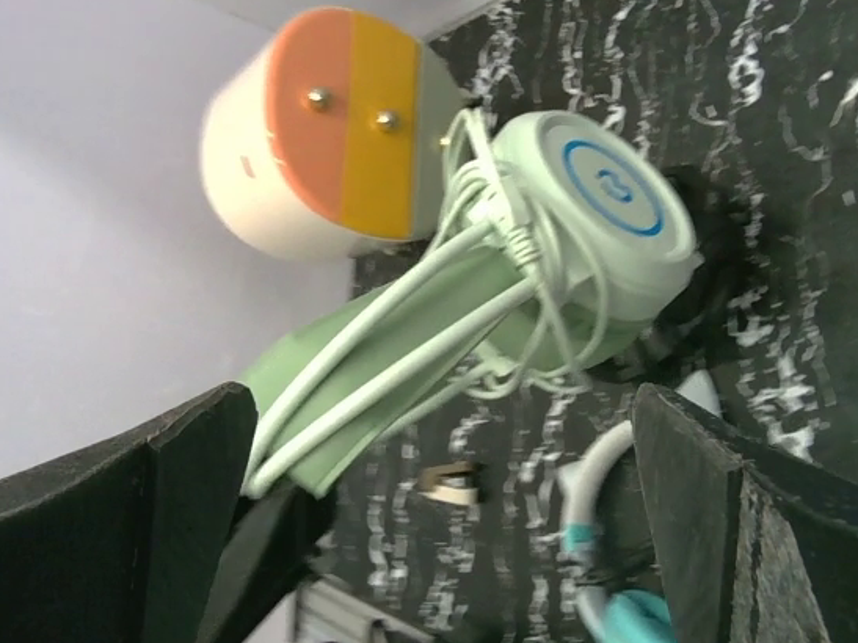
Measured sideways from the fingers, the position of the headset at (x=628, y=618) is 11.7 centimetres right.
The approach depth from the fingertips to the headset at (x=628, y=618) is about 6.1 centimetres.
